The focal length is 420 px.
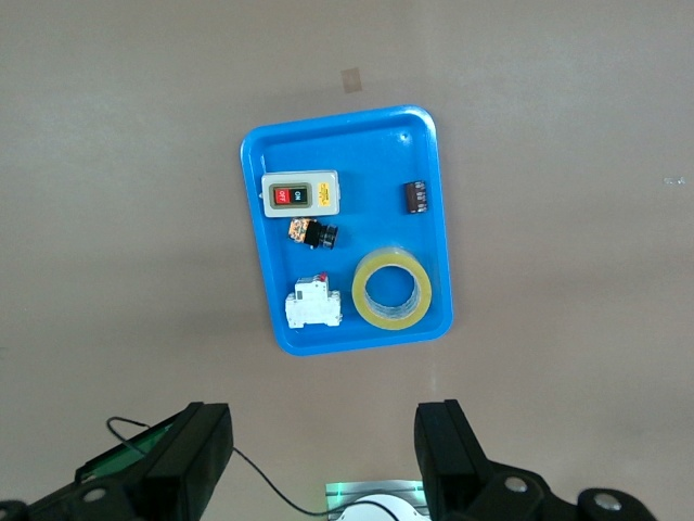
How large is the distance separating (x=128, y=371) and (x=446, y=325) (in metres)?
0.511

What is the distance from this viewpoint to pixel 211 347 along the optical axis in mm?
663

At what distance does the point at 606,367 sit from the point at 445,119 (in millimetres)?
463

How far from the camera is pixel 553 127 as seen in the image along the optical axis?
0.578 m

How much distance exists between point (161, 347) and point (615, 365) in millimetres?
721

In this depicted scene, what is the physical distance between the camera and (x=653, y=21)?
21.46 inches

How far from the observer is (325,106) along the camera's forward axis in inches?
22.67

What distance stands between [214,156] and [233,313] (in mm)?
234

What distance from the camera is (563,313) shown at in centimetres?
64.2

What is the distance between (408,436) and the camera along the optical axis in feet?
2.279

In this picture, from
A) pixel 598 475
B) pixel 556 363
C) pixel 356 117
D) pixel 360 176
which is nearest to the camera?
pixel 356 117

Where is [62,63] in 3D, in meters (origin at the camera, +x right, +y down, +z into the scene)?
(-0.392, -0.274, 0.567)

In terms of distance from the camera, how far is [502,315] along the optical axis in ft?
2.114

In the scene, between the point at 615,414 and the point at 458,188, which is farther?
the point at 615,414

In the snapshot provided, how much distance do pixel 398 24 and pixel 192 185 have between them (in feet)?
1.174

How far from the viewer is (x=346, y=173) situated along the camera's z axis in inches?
23.51

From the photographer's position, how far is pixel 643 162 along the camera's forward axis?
58.7cm

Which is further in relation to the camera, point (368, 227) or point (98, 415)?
point (98, 415)

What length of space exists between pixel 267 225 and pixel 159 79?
24.4cm

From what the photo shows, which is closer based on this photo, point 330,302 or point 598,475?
point 330,302

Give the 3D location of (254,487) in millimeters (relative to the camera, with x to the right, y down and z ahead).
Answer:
(-168, 388, 728)

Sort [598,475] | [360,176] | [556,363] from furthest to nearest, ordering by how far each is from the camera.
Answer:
1. [598,475]
2. [556,363]
3. [360,176]

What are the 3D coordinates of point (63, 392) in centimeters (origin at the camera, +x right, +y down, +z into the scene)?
(-47.3, 20.9, 68.6)
